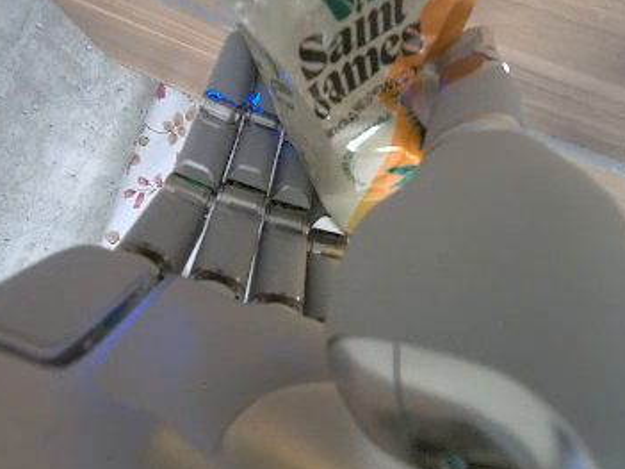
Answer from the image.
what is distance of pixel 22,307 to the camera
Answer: Approximately 6.0 cm.
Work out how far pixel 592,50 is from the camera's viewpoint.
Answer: Approximately 21.7 cm.
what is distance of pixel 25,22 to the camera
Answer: Approximately 47.2 cm.
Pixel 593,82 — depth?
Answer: Approximately 23.9 cm.
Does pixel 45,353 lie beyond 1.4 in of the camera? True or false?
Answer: True.
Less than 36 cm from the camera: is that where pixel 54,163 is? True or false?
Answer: False.
